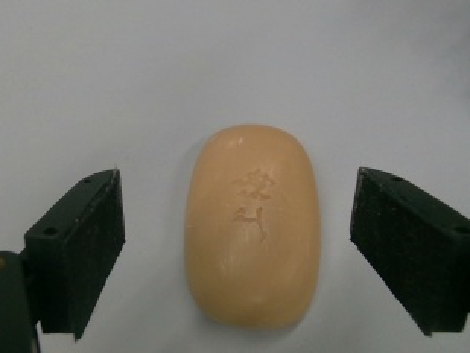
Q: Tell me the width of the peach oval soap bar in the real world. Reply in plain English.
A: Something like 5.6 centimetres.
Q: Can u tell how long the peach oval soap bar is
Reply in plain English.
A: My estimate is 8.7 centimetres.
